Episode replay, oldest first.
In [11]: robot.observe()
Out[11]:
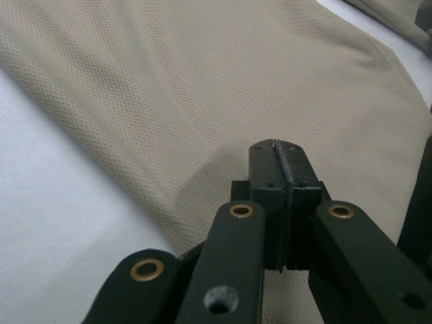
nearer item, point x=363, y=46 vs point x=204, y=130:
point x=204, y=130
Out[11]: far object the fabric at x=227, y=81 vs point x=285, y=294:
fabric at x=227, y=81
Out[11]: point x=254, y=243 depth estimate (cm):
6.0
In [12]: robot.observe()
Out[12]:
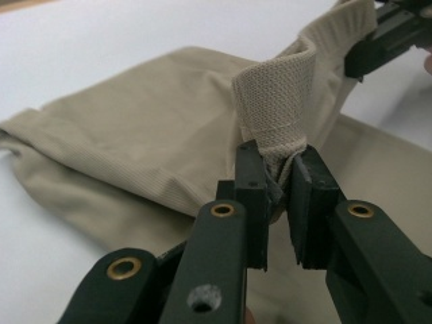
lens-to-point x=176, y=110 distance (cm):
21.5
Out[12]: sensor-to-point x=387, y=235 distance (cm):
6.0
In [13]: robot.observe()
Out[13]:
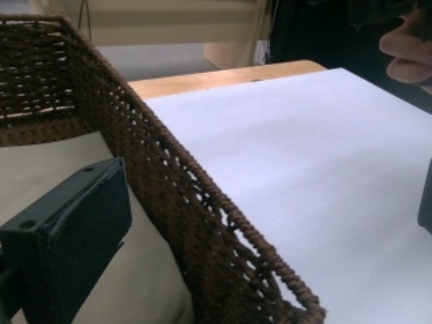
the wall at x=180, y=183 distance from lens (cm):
18.5
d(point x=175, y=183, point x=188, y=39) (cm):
166.9
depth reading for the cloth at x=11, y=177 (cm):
27.1
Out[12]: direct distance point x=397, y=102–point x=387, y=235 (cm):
21.1
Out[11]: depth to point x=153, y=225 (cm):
9.5
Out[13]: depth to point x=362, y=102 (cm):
55.6
